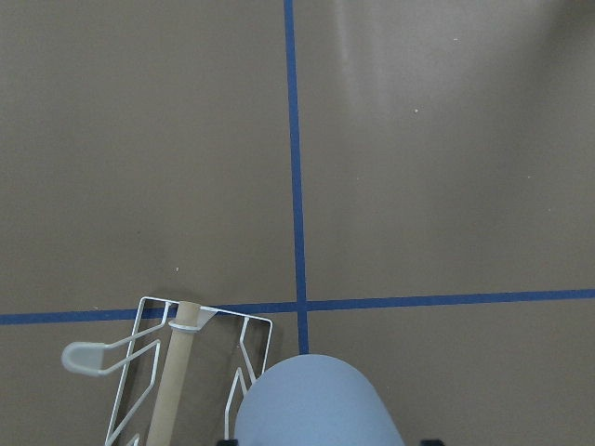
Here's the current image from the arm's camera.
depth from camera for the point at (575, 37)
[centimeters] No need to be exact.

52 cm.

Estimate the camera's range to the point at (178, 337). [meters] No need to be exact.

0.25 m.

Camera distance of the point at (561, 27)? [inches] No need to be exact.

20 in.

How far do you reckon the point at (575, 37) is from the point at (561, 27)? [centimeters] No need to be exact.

2 cm.

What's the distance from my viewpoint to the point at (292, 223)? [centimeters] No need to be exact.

46 cm.

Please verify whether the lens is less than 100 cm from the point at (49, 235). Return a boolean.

True

